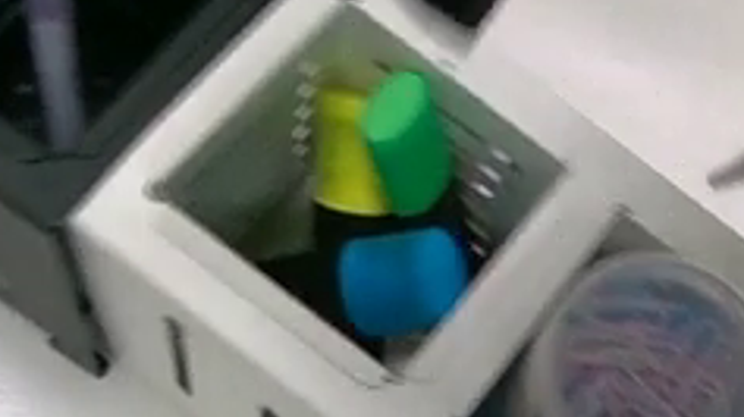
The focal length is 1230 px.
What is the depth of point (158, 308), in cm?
29.8
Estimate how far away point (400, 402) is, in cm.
28.7
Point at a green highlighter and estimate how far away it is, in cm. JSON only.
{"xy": [406, 133], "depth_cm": 31.5}
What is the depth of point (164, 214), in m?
0.288
